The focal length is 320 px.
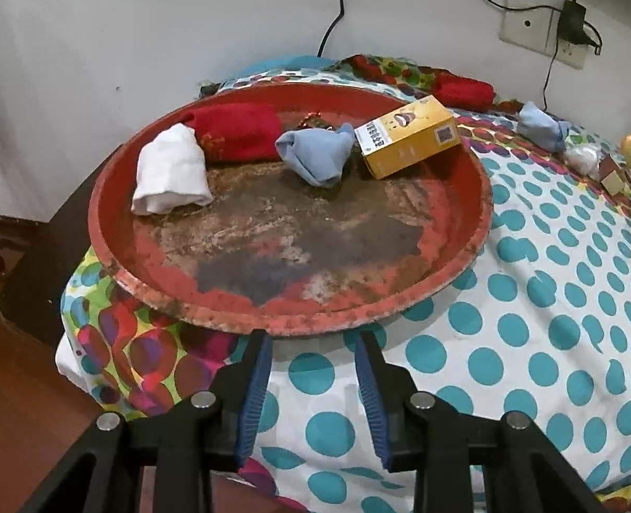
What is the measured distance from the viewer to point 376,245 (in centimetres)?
22.5

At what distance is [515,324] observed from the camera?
18.0 cm

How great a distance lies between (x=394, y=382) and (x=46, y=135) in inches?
42.60

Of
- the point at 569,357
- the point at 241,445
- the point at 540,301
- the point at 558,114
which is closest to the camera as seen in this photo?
the point at 241,445

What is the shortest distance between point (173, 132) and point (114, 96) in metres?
0.528

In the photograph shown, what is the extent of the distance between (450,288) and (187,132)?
0.779ft

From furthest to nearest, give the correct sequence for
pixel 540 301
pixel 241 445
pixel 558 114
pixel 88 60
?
pixel 88 60, pixel 558 114, pixel 540 301, pixel 241 445

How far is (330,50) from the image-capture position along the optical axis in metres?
0.448

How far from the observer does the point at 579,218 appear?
9.92 inches

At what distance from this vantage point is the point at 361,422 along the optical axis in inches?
5.76

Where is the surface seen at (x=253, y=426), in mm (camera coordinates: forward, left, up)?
(80, 17, -47)

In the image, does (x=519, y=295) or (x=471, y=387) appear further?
(x=519, y=295)

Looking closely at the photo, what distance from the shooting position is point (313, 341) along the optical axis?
0.177 m

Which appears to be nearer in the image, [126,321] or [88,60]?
[126,321]

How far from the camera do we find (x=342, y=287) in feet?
0.660

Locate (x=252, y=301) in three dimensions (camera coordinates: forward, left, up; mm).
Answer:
(193, 38, -27)

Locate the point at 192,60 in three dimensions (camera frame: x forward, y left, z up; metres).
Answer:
(0.488, 0.229, 0.365)

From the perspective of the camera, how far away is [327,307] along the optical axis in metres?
0.191

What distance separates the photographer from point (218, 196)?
10.32 inches

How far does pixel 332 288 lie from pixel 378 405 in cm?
12.4

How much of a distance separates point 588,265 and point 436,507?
280mm

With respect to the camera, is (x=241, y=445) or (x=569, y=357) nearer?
(x=241, y=445)

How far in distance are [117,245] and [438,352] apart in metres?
0.225
